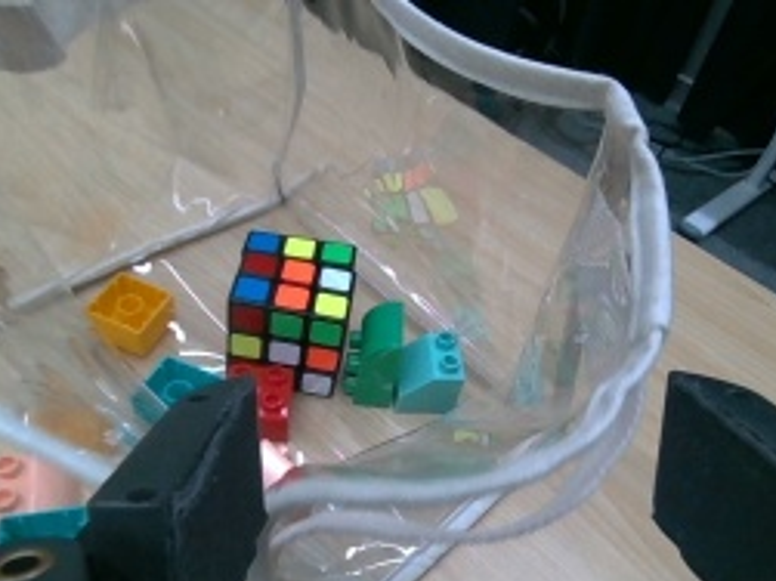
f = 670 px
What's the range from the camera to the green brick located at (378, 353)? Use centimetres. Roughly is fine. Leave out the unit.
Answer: 32
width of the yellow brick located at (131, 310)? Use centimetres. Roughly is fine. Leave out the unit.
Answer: 4
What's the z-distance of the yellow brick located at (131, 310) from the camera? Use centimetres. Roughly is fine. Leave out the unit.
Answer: 34
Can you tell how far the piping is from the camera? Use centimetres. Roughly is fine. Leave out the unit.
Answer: 17
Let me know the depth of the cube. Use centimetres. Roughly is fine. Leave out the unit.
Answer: 31
